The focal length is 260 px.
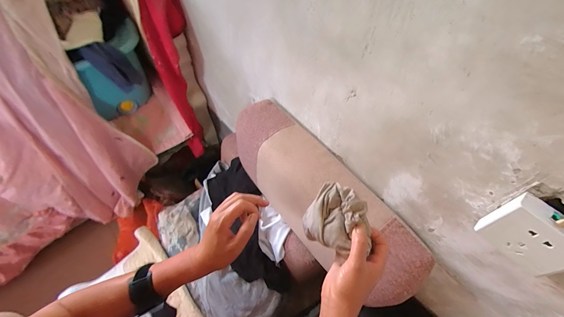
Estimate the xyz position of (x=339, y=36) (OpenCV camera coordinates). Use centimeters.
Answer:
(9.4, -19.8, 41.9)

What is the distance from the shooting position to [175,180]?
1.45m

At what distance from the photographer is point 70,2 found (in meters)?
0.88

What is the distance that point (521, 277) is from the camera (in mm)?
382

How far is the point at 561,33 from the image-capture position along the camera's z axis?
0.738 ft

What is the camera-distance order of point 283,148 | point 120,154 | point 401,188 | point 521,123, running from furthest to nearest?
point 120,154 > point 283,148 > point 401,188 > point 521,123

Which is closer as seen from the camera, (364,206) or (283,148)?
(364,206)

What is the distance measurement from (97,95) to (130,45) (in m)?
0.25

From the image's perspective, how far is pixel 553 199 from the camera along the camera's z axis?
0.31 meters

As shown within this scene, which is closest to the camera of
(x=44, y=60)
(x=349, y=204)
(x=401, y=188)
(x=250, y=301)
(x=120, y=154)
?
(x=349, y=204)

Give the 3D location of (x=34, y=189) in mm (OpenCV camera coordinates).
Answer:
(-1004, 124, 1050)

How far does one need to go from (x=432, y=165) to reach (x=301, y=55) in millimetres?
319

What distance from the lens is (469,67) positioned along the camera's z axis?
292mm

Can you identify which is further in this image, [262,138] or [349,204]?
[262,138]

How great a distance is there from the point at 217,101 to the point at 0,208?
3.109 feet

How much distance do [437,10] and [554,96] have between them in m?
0.14

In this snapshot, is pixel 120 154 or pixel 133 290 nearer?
pixel 133 290

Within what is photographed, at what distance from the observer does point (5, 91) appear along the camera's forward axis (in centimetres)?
90.3

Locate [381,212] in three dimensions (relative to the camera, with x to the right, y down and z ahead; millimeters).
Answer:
(202, 109, 525)

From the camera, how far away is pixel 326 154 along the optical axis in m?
0.59

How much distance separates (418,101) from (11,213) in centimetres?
149.8

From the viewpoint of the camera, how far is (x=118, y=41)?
1034 mm

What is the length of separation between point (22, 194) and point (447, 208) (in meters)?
1.44
